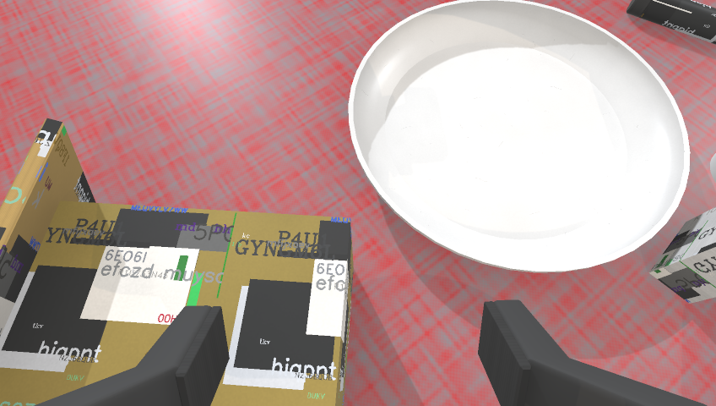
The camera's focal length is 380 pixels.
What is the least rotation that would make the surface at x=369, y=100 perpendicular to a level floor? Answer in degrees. Around 58 degrees.
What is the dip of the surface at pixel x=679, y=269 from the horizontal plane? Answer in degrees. Around 90 degrees.
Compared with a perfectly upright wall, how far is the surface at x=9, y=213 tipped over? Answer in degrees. Around 65 degrees.
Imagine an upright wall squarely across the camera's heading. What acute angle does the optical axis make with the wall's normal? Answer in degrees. Around 65 degrees.
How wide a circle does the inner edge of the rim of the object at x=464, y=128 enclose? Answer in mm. Around 175 millimetres.
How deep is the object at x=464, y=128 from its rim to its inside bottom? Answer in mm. Around 16 millimetres.
